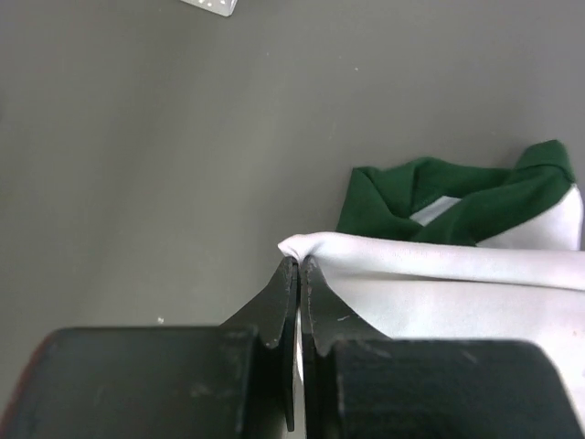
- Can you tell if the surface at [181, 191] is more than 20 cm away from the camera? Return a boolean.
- true
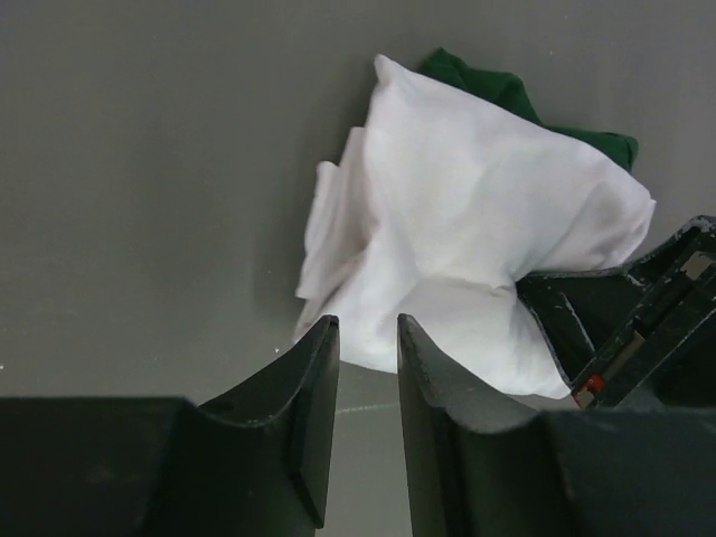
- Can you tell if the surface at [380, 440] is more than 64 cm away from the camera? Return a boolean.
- false
